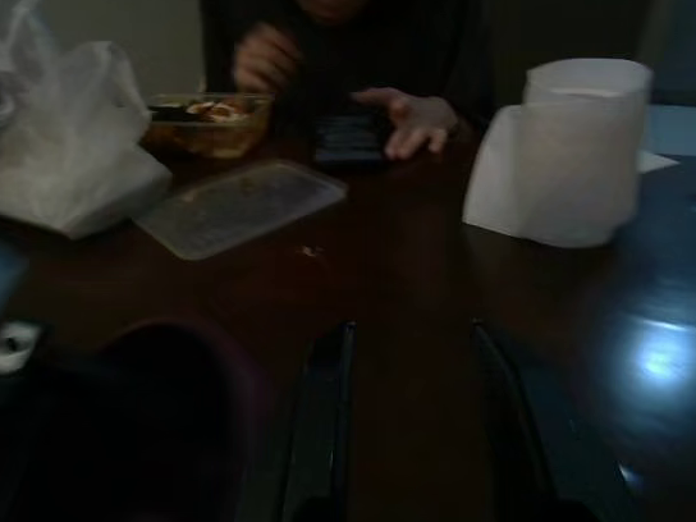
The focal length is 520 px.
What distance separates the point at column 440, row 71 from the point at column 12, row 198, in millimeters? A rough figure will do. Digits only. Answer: 517
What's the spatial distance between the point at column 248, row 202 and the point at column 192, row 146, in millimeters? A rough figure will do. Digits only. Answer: 145
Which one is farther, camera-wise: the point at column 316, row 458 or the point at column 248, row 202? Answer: point at column 248, row 202
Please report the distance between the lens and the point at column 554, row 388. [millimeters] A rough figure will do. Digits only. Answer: 79
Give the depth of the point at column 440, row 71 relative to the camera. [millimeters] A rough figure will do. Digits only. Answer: 685
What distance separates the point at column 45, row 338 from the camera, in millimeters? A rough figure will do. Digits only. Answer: 194
